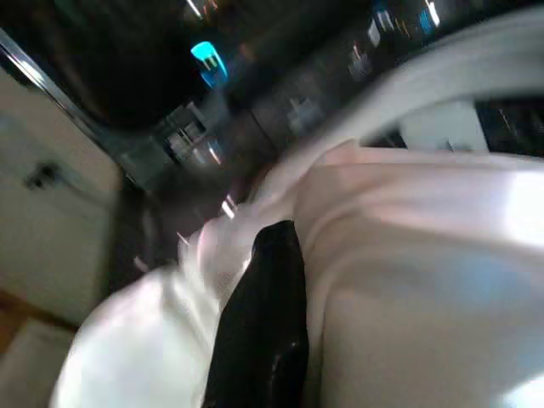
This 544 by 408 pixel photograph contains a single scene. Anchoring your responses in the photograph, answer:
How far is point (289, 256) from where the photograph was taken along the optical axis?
71mm

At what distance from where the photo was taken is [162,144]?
0.316 meters

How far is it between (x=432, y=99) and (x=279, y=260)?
37.0 cm

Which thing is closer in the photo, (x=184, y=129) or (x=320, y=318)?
(x=320, y=318)

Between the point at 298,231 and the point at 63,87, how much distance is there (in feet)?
0.933

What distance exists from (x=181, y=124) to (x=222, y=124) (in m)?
0.037

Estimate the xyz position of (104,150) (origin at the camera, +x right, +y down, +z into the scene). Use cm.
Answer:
(-15.1, -4.7, 30.7)

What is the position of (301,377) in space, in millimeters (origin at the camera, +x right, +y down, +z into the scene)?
(4, 29, 58)

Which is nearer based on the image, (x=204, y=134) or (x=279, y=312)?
(x=279, y=312)

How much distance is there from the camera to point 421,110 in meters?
0.385

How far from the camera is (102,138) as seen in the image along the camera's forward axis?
30.2 centimetres

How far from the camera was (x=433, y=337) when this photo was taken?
6.8 cm

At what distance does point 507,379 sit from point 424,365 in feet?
0.044

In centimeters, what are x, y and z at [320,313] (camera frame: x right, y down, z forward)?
(0.8, 2.0, 6.2)

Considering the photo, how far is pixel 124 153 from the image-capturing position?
0.310 m

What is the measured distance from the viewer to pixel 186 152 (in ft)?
1.065

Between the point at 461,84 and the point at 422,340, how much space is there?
0.374 m

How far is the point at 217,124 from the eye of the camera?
1.058 feet

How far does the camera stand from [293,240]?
75 millimetres

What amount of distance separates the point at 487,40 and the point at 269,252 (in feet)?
1.224
